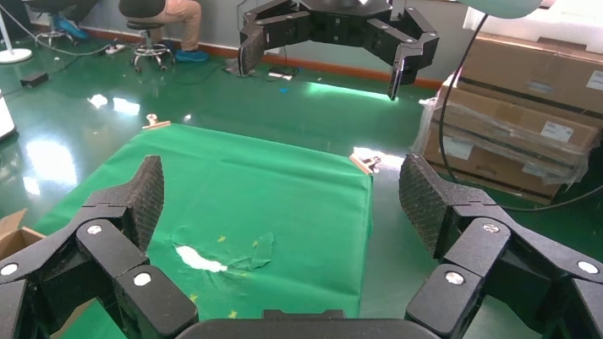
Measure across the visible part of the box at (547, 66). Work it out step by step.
Actual size ≈ 29.3 cm
Opposite edges: (536, 109), (555, 42)
Size in pixels = √((555 − 536)² + (109 − 42)²) = 70 px
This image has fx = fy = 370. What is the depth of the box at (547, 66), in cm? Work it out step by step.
Distance from the camera = focal length × actual size / size in pixels = 370 × 29.3 / 70 = 154.9 cm
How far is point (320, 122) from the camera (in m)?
2.518
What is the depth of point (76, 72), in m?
3.133
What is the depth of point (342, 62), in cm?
320.8
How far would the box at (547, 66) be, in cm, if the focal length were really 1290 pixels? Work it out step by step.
Distance from the camera = focal length × actual size / size in pixels = 1290 × 29.3 / 70 = 540.0 cm
